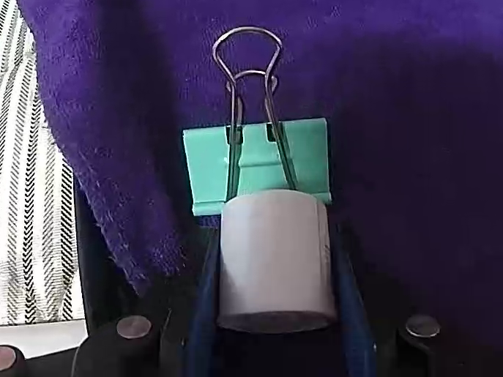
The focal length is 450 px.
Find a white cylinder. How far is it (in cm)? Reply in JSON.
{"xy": [276, 247], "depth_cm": 10.2}
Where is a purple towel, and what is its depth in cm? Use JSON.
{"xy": [471, 29], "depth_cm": 17.1}
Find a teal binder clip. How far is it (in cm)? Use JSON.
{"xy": [239, 159], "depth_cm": 12.5}
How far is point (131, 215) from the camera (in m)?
0.110
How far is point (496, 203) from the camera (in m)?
0.132
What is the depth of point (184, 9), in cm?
17.1
